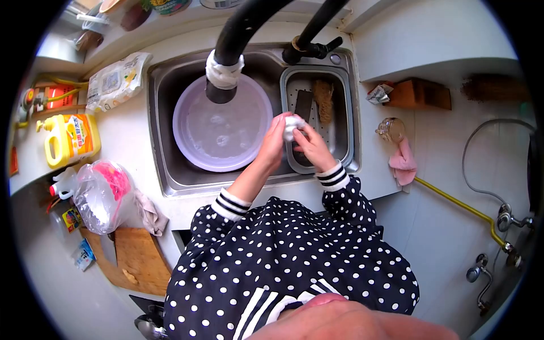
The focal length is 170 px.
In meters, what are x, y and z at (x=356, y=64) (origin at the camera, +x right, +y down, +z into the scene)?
(0.252, -0.339, 0.419)

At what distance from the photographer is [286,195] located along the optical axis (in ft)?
1.579

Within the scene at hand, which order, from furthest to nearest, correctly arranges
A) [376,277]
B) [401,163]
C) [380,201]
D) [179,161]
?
1. [380,201]
2. [179,161]
3. [401,163]
4. [376,277]

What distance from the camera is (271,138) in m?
0.339

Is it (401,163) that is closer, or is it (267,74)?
(401,163)

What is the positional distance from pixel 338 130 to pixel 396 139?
206 millimetres

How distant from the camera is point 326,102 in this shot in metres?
0.514

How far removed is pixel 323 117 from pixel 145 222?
653mm

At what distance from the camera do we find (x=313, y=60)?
0.438 m

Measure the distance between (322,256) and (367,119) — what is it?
432 millimetres

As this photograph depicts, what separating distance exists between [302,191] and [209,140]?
14.06 inches

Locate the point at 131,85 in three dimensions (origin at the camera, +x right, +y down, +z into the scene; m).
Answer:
(-0.361, -0.222, 0.280)

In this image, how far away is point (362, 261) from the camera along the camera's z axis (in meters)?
0.221

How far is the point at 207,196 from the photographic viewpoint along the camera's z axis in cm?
45.8

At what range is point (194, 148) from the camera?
0.552m

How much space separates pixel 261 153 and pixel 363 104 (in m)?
0.363

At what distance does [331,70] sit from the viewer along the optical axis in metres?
0.450

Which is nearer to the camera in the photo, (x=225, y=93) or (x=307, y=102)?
(x=225, y=93)

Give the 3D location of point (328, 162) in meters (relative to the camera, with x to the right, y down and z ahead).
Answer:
(0.109, -0.023, 0.352)

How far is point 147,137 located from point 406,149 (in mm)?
806

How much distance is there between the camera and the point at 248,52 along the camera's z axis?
425 mm

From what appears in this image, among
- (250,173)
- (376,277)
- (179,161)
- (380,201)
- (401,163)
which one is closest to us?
(376,277)

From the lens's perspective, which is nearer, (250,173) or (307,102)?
(250,173)
